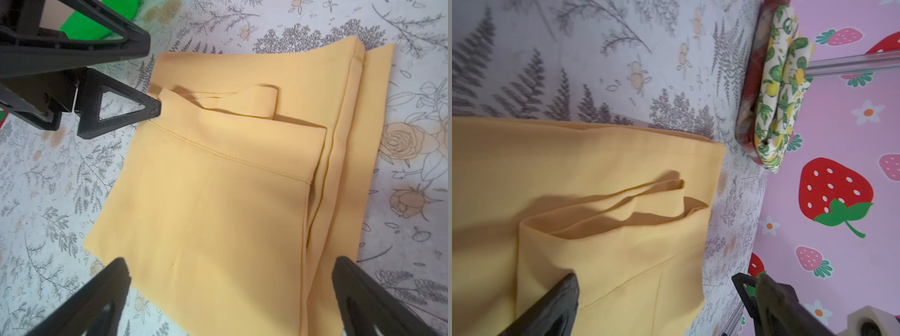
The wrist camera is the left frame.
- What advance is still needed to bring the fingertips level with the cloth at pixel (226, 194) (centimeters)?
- 7.4 cm
